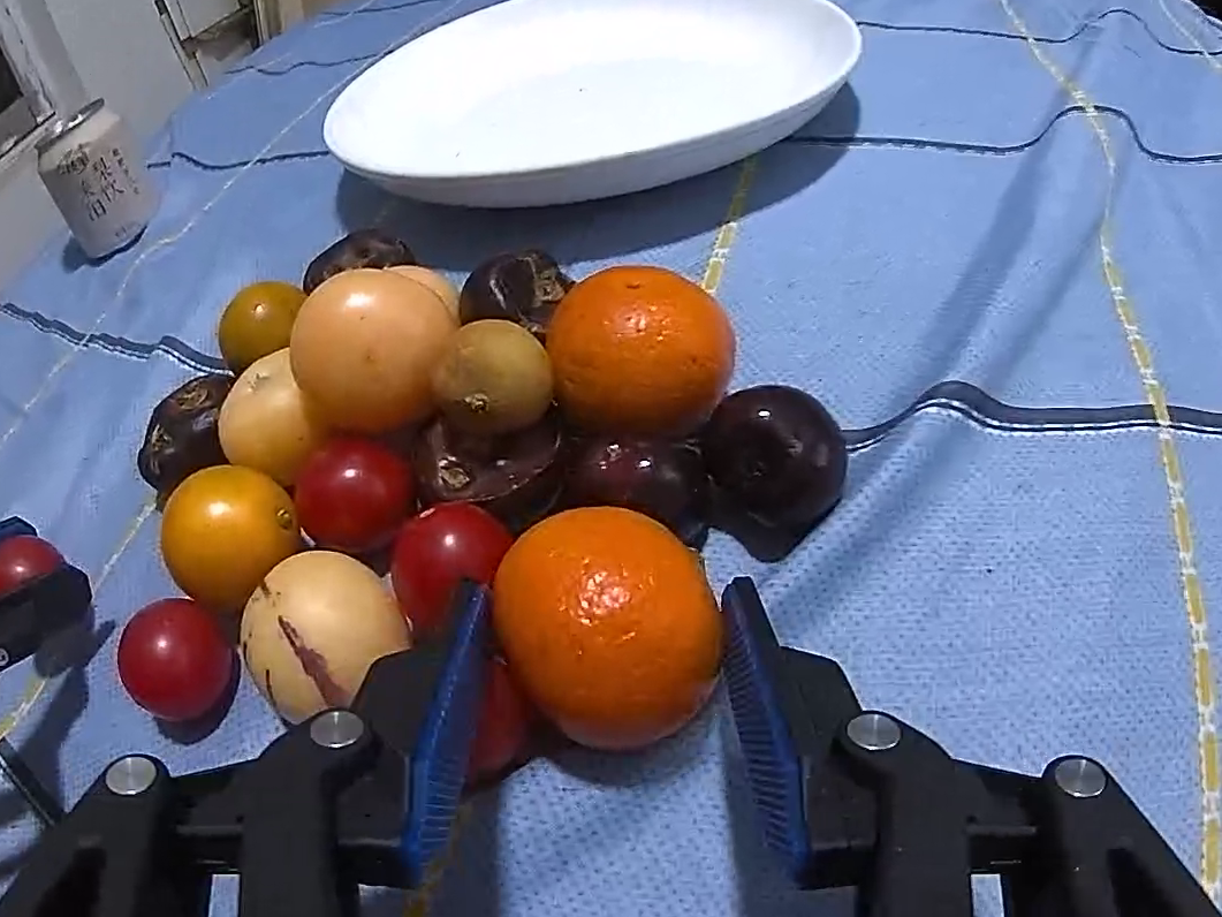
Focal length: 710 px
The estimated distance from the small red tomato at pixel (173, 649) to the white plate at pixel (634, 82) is thirty-two centimetres.
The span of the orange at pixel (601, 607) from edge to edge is four centimetres.
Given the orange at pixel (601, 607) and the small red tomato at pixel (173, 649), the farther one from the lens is the small red tomato.
